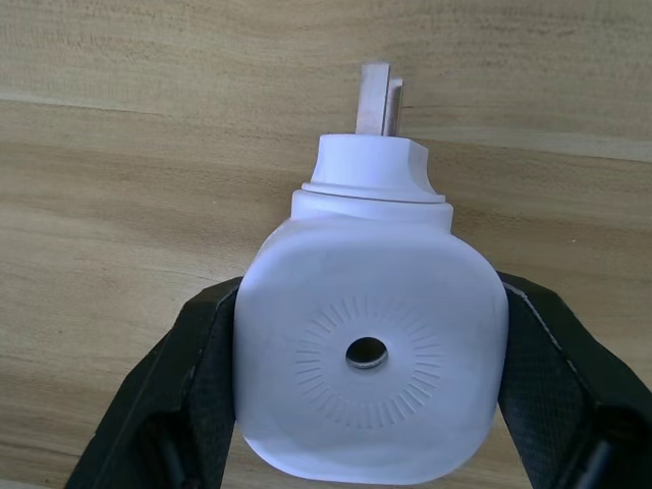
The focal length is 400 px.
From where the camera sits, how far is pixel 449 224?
8.8 cm

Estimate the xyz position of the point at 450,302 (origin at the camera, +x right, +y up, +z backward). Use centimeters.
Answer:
(2.4, -1.1, -7.7)

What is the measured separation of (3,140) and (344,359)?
0.121 metres

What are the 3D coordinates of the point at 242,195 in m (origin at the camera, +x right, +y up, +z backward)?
(-0.025, 0.014, -0.117)

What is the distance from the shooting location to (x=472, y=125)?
0.352ft

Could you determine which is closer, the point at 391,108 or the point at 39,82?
the point at 391,108

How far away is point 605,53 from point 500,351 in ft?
0.276

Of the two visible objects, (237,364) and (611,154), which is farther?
(611,154)

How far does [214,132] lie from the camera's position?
113mm

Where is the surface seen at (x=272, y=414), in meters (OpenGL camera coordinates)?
(-0.011, -0.034, -0.080)

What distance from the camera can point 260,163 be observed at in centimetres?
11.4

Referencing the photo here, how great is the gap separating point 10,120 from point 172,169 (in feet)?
0.169

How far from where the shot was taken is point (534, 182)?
0.109m

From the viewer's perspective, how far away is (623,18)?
0.330ft

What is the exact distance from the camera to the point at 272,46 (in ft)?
0.352

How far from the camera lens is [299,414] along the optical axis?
0.080m

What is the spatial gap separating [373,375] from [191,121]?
85 mm

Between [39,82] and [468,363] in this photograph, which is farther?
[39,82]

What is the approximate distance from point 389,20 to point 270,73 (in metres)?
0.035

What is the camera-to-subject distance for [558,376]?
6.4 centimetres

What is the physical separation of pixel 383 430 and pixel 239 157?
8.0 centimetres
